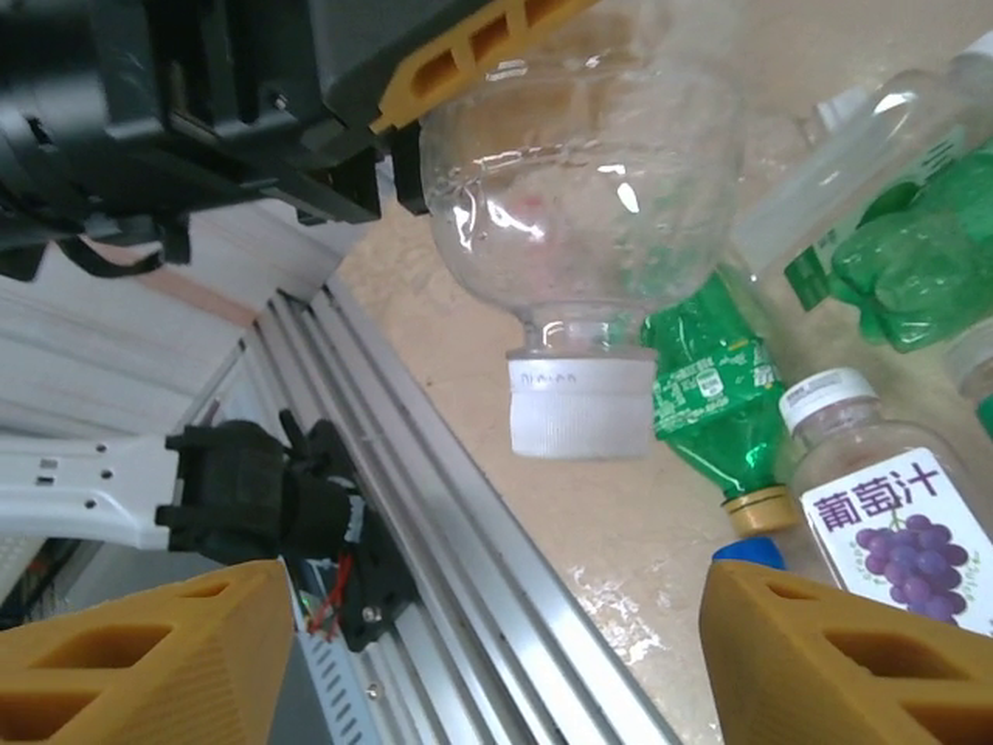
Operator: If the gripper moves 6 centimetres in the direction it points, is it still short of the white cap @ [582, 407], or not?
A) Yes
B) No
Robot: B
Operator: Looking at the image, is the white cap @ [582, 407] situated on the gripper's left or right?
A) left
B) right
Robot: B
